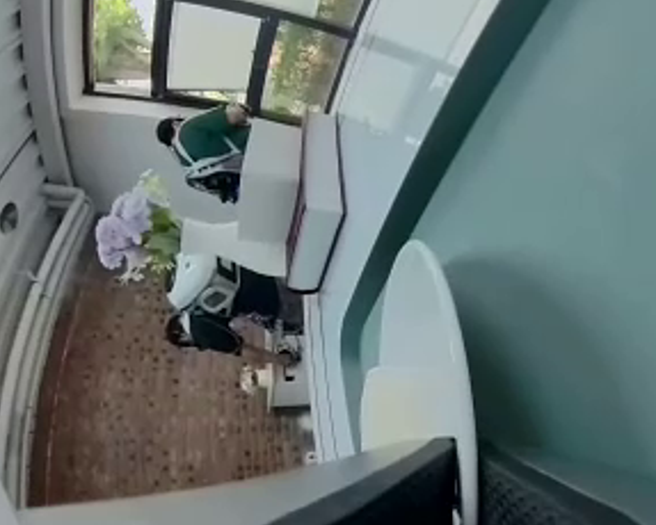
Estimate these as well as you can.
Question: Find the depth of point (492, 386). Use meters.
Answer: 0.124 meters.

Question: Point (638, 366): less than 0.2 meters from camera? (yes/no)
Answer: Yes.

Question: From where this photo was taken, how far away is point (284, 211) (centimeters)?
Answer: 46.4 centimeters.

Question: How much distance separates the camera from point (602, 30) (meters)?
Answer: 0.080 meters.

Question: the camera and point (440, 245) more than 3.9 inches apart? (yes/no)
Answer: Yes.

